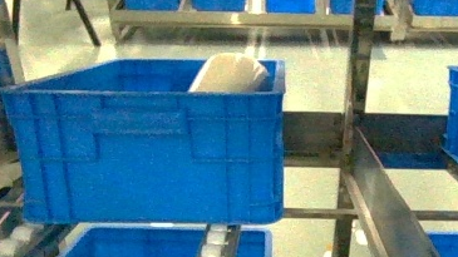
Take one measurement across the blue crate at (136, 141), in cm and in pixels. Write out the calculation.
Real size: about 31.3 cm
Endpoints: (15, 141), (282, 141)
Apparent size = 282 - 15 = 267 px
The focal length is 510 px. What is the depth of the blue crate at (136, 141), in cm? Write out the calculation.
Depth = focal length * real size / apparent size = 510 * 31.3 / 267 = 59.8 cm
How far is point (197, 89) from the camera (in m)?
0.81
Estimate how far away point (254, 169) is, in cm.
60.5
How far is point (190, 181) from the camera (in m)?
0.60
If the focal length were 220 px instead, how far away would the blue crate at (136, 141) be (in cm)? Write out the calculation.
Depth = focal length * real size / apparent size = 220 * 31.3 / 267 = 25.8 cm
